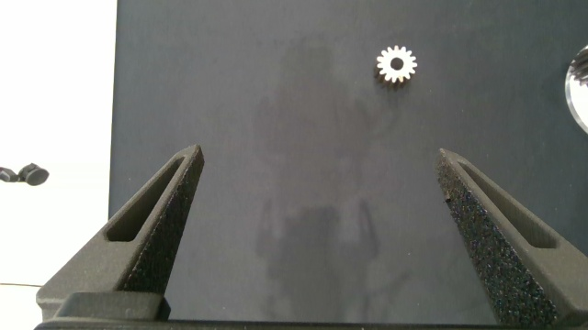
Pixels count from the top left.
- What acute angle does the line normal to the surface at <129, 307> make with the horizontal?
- About 37 degrees
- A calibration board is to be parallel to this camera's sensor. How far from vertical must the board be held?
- About 83 degrees
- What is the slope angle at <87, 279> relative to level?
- About 53 degrees
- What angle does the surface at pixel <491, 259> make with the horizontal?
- About 89 degrees
